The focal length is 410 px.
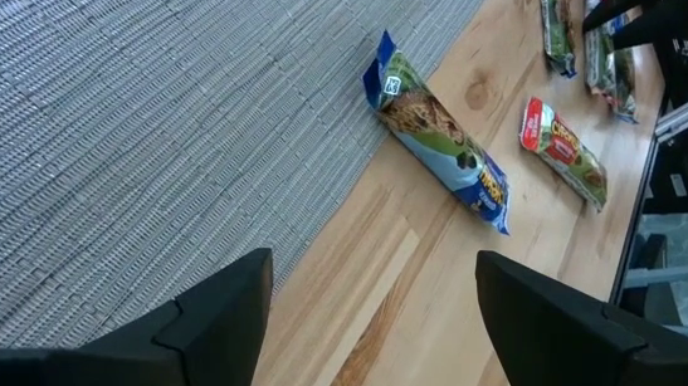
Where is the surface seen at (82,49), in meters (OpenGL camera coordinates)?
(-0.080, 0.044, -0.125)

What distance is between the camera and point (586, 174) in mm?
315

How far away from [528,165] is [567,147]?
31mm

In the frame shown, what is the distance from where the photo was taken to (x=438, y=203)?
8.96 inches

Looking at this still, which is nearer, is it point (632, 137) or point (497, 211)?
point (497, 211)

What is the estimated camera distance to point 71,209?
0.119 metres

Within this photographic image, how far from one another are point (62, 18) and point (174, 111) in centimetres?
4.0

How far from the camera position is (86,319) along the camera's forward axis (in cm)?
11.9

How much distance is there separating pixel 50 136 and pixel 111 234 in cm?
3.3

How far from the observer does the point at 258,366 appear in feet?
0.502

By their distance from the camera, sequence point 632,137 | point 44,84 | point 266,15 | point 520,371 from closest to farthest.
point 520,371
point 44,84
point 266,15
point 632,137

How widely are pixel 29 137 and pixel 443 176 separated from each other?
17.7cm

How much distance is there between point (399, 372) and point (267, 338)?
0.256ft

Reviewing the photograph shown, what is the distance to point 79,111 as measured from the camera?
0.403 feet

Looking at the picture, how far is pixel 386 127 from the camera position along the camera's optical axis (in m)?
0.207

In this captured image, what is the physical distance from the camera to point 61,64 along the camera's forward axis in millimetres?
121

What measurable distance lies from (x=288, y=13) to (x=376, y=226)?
4.08 inches

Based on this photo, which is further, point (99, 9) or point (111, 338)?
point (99, 9)

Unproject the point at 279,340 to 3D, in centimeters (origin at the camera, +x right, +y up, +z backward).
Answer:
(-2.5, -5.8, -16.0)

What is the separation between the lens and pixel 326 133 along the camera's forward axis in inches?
7.19

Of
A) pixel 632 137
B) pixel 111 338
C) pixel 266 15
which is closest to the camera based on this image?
pixel 111 338

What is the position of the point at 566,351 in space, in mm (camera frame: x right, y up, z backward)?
(39, -28, -70)

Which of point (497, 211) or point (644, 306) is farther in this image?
point (644, 306)
